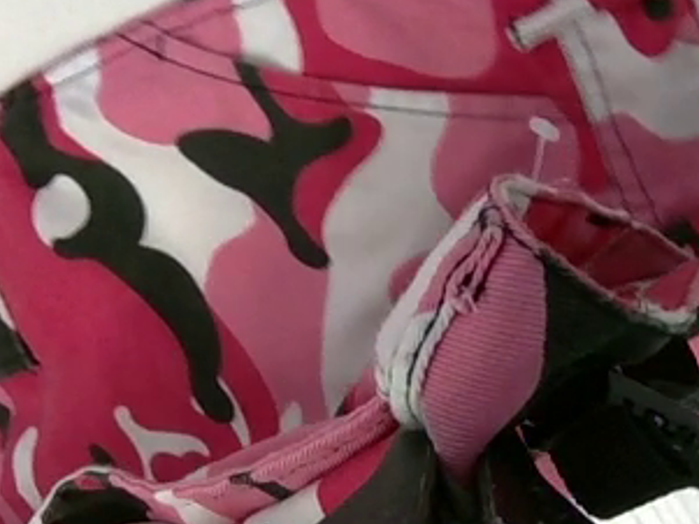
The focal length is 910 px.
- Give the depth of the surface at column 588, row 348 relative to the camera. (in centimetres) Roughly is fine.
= 13
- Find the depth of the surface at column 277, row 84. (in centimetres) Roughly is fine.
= 32
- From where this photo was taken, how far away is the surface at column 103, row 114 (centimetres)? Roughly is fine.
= 36
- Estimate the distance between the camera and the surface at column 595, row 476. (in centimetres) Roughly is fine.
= 14
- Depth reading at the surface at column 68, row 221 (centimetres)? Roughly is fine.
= 39
